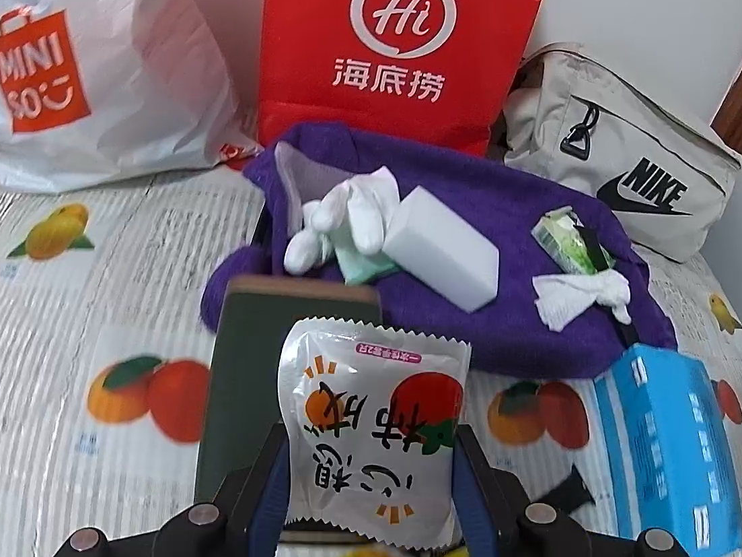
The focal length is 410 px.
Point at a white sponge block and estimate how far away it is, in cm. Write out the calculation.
Position in the image: (442, 246)
Edges: (393, 212), (496, 294)
Apparent span = sqrt((496 - 393)**2 + (294 - 212)**2) = 132 px
Real span ~ 8.9 cm
Depth = focal length * real span / apparent span = 410 * 8.9 / 132 = 27.6 cm
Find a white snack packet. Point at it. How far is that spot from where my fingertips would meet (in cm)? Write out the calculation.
Where the fingertips would meet: pixel (369, 437), depth ~ 13.1 cm
White snack packet: pixel (375, 435), depth ~ 11.2 cm
Forward = object depth - fingertip depth = 11.2 - 13.1 = -1.9 cm
Right of the fingertips ~ 0.1 cm
Down from the fingertips ~ -0.6 cm
Total distance = sqrt(forward**2 + right**2 + down**2) = sqrt((-1.9)**2 + 0.1**2 + (-0.6)**2) = 2.0 cm
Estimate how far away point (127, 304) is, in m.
0.241
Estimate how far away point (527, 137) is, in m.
0.392
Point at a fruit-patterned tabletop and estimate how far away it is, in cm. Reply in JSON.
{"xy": [42, 347], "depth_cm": 20.9}
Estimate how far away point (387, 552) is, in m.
0.193
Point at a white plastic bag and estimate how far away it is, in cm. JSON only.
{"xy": [89, 44], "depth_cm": 17.1}
